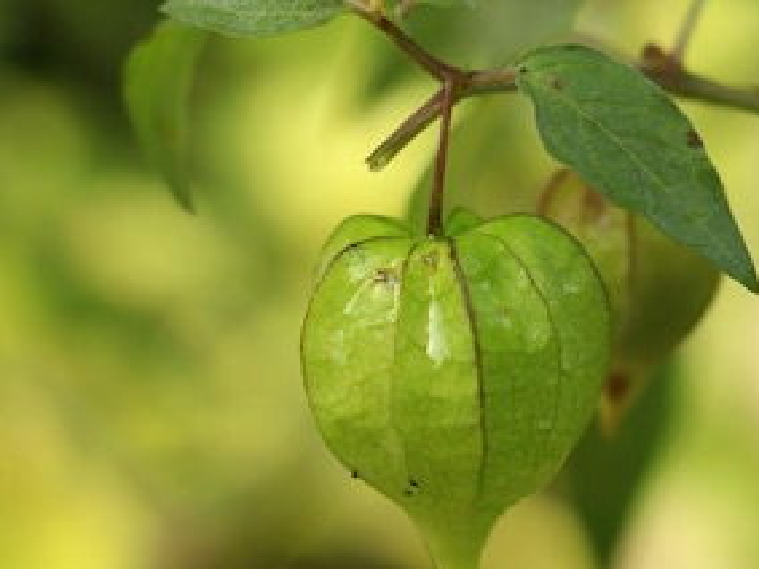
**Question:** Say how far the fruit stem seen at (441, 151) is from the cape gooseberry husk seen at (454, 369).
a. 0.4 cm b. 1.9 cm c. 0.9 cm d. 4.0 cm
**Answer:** b

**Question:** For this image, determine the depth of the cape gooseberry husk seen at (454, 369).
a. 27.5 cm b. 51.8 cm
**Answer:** a

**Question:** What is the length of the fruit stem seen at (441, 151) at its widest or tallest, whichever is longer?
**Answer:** 1.3 cm

